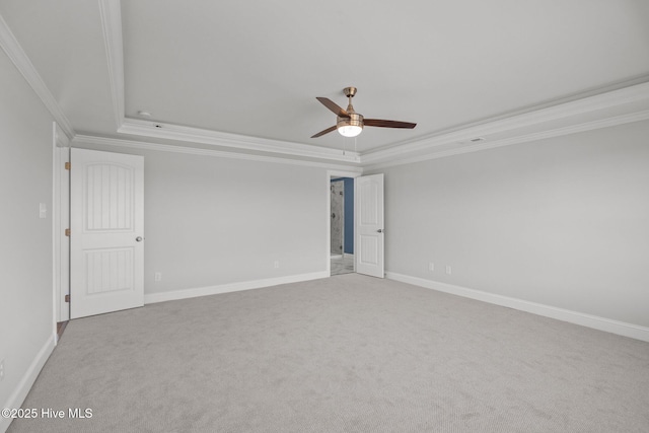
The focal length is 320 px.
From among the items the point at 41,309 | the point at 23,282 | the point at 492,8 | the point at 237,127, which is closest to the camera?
the point at 492,8

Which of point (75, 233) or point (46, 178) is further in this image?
point (75, 233)

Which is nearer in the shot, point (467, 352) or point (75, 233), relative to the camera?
point (467, 352)

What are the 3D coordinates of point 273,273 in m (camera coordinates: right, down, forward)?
(-0.89, 0.99, 5.58)

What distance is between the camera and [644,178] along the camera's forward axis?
323cm

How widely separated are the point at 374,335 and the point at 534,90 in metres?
2.82

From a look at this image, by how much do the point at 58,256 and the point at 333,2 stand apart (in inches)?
155

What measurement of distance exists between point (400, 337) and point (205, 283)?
307 cm

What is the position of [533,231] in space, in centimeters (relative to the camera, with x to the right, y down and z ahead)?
(265, 19, 405)

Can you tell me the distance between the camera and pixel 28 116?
2.30 meters

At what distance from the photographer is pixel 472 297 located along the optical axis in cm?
473

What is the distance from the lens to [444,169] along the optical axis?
5.13 m

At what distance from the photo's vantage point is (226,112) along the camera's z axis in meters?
3.62

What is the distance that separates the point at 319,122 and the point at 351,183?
16.8 feet

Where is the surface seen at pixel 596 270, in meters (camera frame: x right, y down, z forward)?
(3.01, 0.59, 3.55)

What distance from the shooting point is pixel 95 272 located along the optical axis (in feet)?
12.9

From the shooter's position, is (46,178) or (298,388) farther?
(46,178)

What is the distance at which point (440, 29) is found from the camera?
2059mm

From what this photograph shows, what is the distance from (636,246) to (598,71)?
1.90 metres

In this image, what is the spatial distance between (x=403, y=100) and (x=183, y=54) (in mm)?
2063

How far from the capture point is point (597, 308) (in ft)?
11.6

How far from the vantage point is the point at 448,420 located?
1.98 m

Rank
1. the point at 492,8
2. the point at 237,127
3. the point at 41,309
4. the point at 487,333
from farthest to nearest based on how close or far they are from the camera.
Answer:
the point at 237,127
the point at 487,333
the point at 41,309
the point at 492,8
